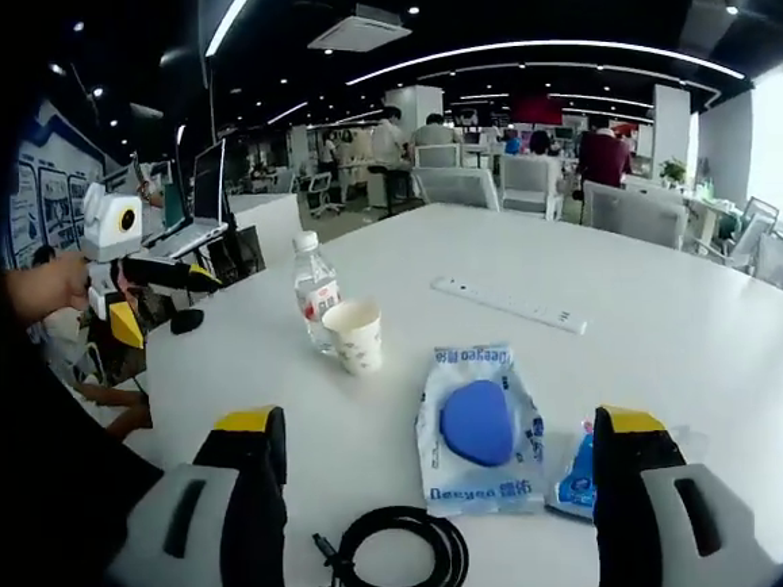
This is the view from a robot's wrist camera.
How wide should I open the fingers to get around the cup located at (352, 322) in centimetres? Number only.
6.1

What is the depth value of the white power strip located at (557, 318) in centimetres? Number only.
45.9

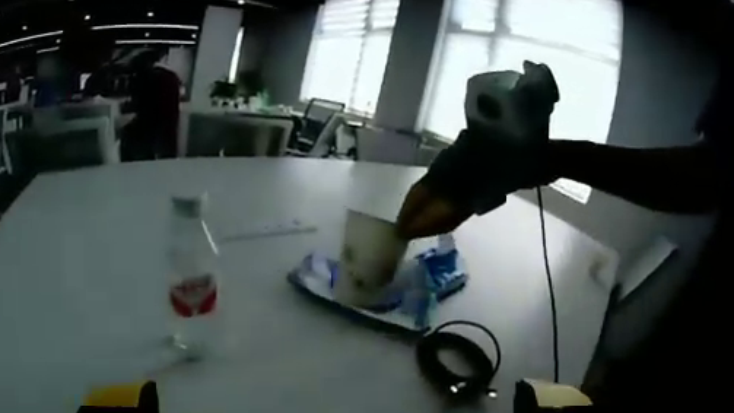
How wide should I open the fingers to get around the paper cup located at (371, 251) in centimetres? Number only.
5.3

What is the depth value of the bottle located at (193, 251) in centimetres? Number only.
24.2

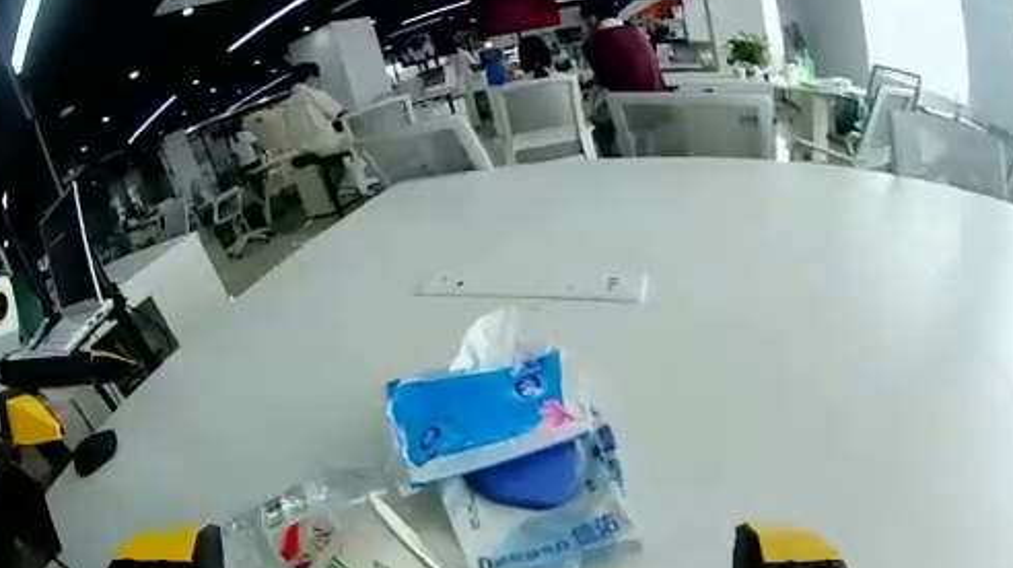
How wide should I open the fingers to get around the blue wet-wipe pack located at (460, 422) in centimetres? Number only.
6.6

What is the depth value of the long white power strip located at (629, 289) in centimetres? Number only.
48.0

